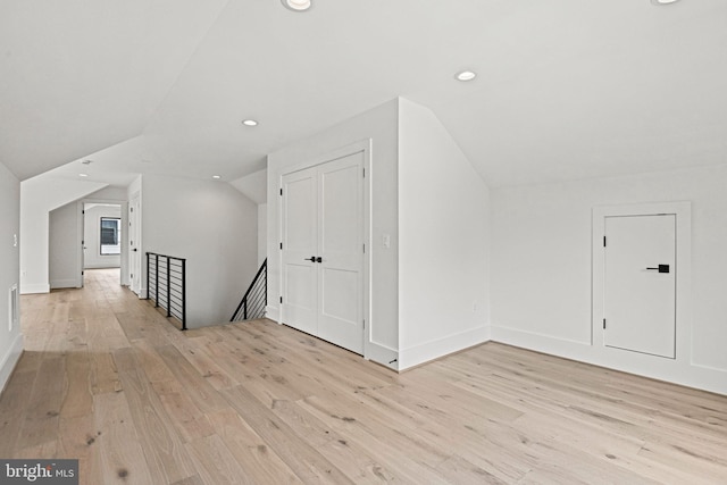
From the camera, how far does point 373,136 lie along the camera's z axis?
3.35 m

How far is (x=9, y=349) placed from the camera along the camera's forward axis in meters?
3.00

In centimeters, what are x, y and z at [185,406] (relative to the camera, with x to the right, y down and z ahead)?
(-117, 108, 243)

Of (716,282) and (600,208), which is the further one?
(600,208)

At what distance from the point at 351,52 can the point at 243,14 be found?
27.3 inches

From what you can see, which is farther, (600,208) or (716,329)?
(600,208)

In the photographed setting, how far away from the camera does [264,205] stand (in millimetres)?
7844

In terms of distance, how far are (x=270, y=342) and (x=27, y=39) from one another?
3.14 meters

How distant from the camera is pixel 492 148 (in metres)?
3.55

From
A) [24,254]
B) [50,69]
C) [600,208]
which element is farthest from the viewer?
[24,254]

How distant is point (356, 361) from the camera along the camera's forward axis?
10.9 feet

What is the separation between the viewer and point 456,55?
2.41m

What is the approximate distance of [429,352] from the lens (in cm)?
337

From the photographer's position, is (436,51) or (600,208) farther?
(600,208)

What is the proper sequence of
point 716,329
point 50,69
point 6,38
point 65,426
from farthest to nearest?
1. point 716,329
2. point 65,426
3. point 50,69
4. point 6,38

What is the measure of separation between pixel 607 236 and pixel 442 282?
151 centimetres

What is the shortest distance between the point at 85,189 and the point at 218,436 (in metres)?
7.74

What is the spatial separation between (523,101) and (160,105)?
3.11 meters

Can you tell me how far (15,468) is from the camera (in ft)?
5.81

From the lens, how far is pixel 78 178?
722cm

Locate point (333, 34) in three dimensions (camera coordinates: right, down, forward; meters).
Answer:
(-0.18, -1.22, 2.16)

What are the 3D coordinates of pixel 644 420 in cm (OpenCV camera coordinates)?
(175, 111, 229)

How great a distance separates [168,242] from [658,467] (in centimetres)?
747
